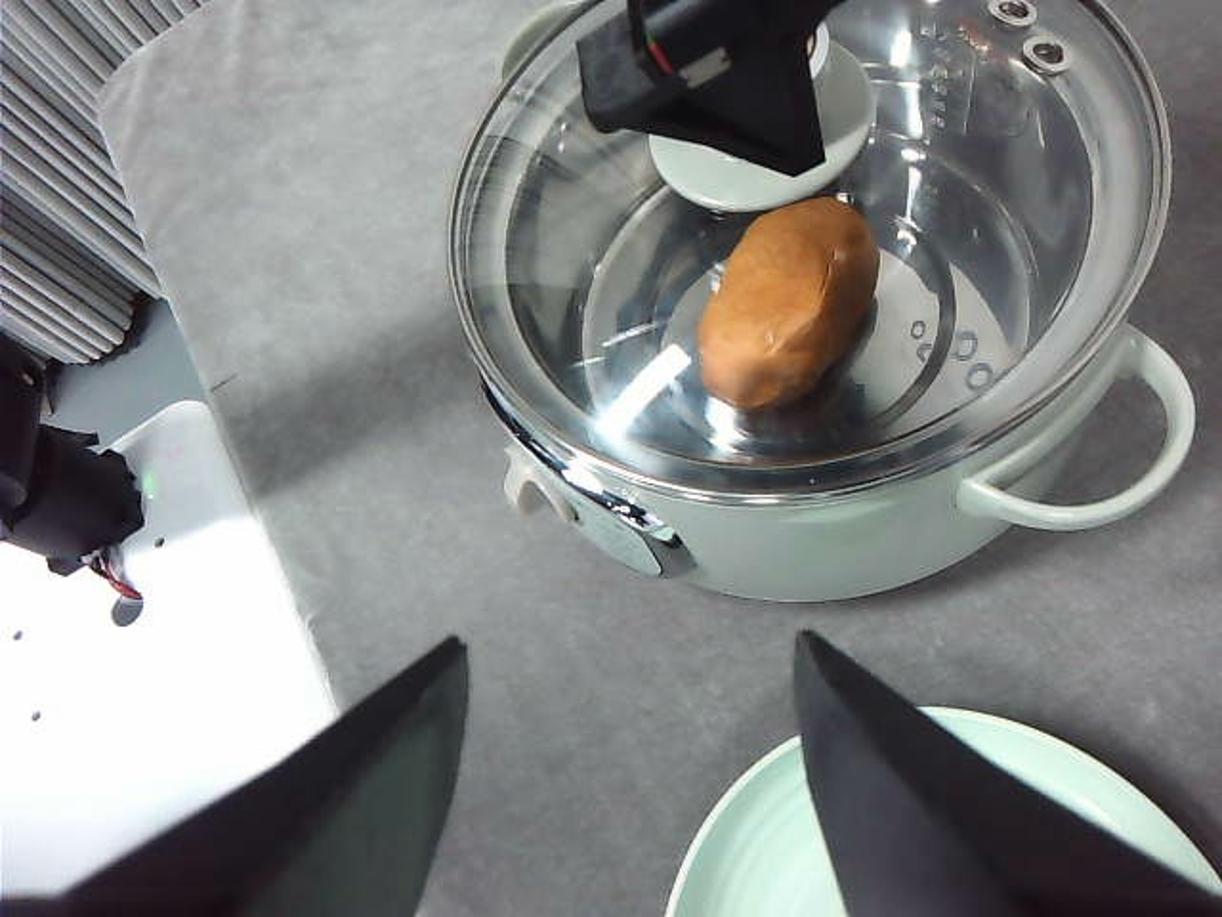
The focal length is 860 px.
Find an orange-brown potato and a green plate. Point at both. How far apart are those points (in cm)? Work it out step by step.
Orange-brown potato: pixel (787, 310), depth ≈ 32.0 cm
Green plate: pixel (757, 860), depth ≈ 33.6 cm
Difference across the image ≈ 21.1 cm
Depth difference = 33.6 - 32.0 = 1.6 cm
Straight-line distance = √(difference across the image² + depth difference²) = √(21.1² + 1.6²) = 21.2 cm
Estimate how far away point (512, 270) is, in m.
0.344
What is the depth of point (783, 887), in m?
0.333
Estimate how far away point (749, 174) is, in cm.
26.3
